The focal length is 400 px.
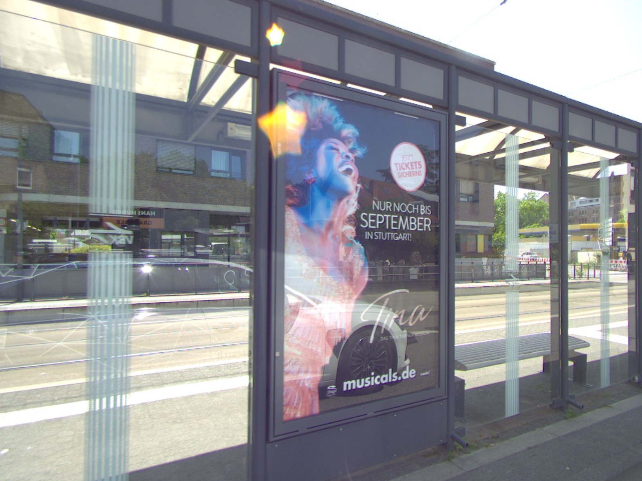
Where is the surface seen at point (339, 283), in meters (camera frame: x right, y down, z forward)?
(0.11, 0.23, 2.27)

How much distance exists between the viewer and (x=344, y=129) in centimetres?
233

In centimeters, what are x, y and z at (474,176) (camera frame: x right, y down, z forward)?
(211, -85, 554)

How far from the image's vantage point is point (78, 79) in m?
1.67

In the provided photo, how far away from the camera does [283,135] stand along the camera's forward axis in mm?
2137

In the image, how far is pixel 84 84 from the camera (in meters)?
1.69

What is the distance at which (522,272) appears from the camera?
21153 millimetres

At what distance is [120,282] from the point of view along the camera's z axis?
38.5 ft

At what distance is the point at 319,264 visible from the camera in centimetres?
222

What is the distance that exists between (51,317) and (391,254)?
939 centimetres

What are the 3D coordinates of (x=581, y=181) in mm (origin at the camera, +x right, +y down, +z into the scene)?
(4557, -1002, 7030)

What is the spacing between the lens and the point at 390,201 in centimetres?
247

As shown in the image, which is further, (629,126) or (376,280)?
(629,126)

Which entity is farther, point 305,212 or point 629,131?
point 629,131

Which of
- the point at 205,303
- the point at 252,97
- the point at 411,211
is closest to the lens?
the point at 252,97

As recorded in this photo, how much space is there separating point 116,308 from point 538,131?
953 centimetres

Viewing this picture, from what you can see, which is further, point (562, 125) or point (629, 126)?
point (629, 126)

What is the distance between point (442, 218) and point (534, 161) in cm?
448

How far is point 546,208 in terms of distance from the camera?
3.47 m

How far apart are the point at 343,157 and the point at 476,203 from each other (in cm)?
3369

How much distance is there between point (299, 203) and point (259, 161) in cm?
32

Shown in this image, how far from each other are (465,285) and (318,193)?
1470cm

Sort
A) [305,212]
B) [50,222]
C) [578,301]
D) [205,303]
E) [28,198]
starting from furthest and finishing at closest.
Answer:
[50,222]
[28,198]
[578,301]
[205,303]
[305,212]
